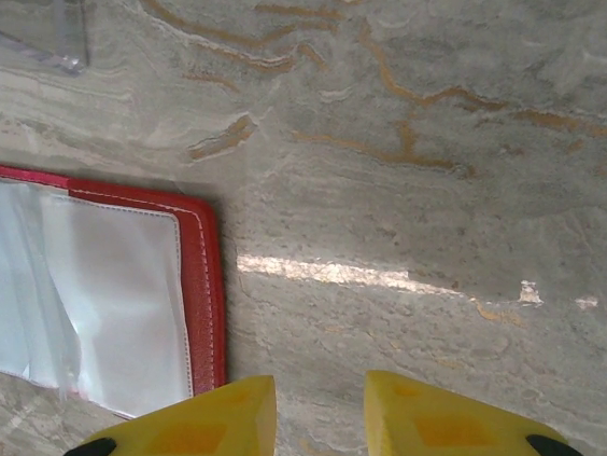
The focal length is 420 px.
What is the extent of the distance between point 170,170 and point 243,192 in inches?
1.02

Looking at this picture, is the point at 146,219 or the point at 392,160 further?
the point at 146,219

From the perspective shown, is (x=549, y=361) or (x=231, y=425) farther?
(x=549, y=361)

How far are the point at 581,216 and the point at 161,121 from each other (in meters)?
0.115

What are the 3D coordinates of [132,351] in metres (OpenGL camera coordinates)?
(-0.064, -0.046, -0.158)

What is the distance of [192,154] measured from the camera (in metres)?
0.128

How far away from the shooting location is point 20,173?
0.509ft

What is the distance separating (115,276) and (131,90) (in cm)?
6.3

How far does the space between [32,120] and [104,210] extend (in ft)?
0.140

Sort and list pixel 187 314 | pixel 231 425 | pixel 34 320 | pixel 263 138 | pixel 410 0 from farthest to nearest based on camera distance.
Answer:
pixel 34 320 → pixel 187 314 → pixel 263 138 → pixel 410 0 → pixel 231 425

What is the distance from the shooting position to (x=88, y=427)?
0.677 feet

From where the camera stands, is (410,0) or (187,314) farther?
(187,314)

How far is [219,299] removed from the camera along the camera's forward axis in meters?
0.138

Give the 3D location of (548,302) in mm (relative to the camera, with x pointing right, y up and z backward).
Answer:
(62, -19, -104)

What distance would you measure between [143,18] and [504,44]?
0.094m

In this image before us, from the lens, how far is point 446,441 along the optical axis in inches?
2.82

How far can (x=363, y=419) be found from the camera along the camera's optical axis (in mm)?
141

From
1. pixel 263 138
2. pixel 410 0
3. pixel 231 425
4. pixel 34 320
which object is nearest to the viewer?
pixel 231 425

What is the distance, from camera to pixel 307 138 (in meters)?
0.113

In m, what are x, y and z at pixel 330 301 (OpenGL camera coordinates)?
(0.008, -0.022, -0.128)

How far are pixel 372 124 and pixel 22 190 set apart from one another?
0.424 ft

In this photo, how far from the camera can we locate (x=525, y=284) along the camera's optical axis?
10.5 centimetres

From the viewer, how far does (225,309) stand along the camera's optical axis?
0.145 metres
